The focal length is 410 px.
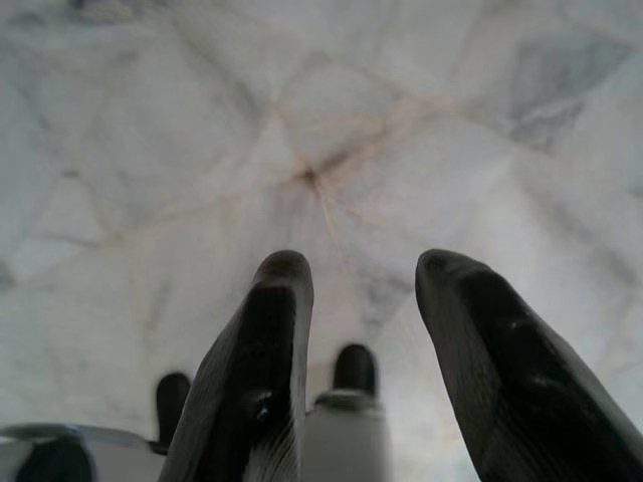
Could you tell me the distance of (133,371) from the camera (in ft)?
2.263

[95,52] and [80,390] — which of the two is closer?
[80,390]

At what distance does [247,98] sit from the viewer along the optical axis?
0.785 m

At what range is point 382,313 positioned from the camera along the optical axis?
25.78 inches

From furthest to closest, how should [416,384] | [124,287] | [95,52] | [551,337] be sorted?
[95,52] > [124,287] > [416,384] > [551,337]

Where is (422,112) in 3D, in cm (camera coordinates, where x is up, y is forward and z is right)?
(22.0, 71.8, 17.6)

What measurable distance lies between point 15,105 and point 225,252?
23.01 inches

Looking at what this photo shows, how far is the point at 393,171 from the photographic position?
0.698 m

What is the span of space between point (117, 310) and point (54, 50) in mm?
586

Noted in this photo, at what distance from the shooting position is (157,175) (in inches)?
30.92

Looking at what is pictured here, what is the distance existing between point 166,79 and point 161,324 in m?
0.493

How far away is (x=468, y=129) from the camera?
700 mm

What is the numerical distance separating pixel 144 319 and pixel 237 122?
0.399m

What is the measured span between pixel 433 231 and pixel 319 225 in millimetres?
189

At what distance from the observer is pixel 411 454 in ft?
2.015

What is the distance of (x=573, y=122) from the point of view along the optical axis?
68.7 centimetres

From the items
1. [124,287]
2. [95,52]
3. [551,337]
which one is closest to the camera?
[551,337]

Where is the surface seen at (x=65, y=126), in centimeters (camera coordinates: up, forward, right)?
(23.1, 83.5, -53.2)

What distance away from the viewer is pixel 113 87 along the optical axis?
83.8 centimetres

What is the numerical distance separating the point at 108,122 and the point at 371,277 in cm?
62.1

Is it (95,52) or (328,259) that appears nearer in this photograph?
(328,259)

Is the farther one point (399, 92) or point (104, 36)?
point (104, 36)

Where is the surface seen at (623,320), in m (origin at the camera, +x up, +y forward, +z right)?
(-0.126, 0.617, 0.456)
